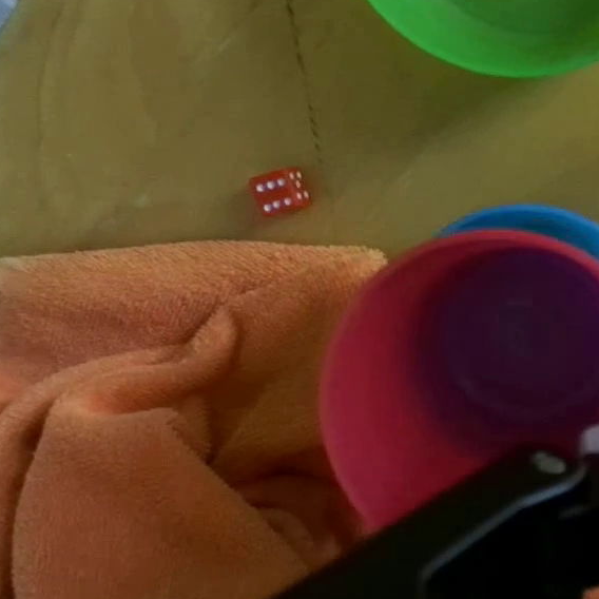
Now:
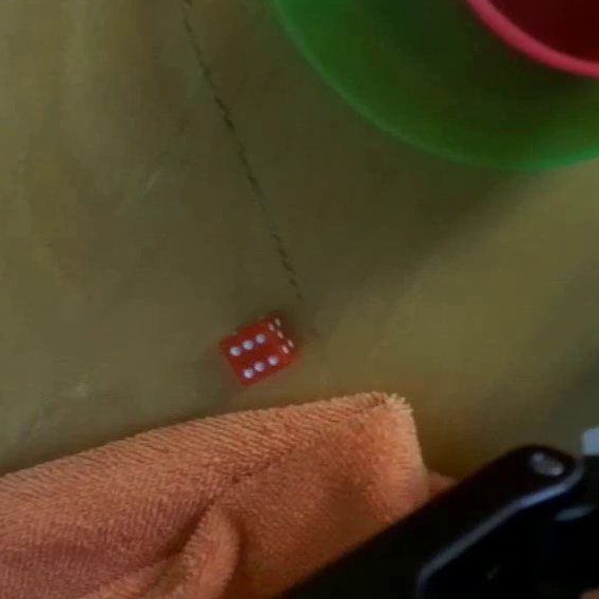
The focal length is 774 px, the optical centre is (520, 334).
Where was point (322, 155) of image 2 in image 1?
[357, 47]
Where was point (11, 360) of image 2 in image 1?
[95, 165]
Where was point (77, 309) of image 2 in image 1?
[151, 135]
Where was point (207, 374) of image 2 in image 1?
[239, 206]
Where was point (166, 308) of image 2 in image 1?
[217, 147]
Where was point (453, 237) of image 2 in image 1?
[448, 134]
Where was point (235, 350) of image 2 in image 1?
[260, 187]
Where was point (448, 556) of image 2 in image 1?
on the gripper
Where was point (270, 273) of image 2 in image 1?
[300, 135]
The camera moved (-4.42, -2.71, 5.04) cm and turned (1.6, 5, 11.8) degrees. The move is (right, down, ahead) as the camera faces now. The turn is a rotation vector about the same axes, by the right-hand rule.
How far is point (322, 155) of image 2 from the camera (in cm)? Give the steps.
Same point in image 1: (357, 47)
Lens distortion: small
With the camera's turn undone = (357, 47) rotated by (-1.6, -5, -11.8) degrees = (233, 111)
Disparity in x = 233 - 322 = -89 px
Pixels from centre = 233 - 520 = -287 px
Depth = (focal length * move right - pixels from centre * move ahead) / disparity = (774 * (-4.42) - (-287) * 5.04) / (-89) = (-3421.08 - (-1446.48)) / (-89) = -1974.6 / (-89) = 22.2 cm
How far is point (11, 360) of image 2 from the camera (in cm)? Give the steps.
Same point in image 1: (95, 165)
Lens distortion: small
With the camera's turn undone = (95, 165) rotated by (-1.6, -5, -11.8) degrees = (-20, 281)
Disparity in y = 281 - 360 = -79 px
Pixels from centre = 281 - 334 = -53 px
Depth = (focal length * move down - pixels from centre * move ahead) / disparity = (774 * (-2.71) - (-53) * 5.04) / (-79) = (-2097.54 - (-267.12)) / (-79) = -1830.42 / (-79) = 23.2 cm
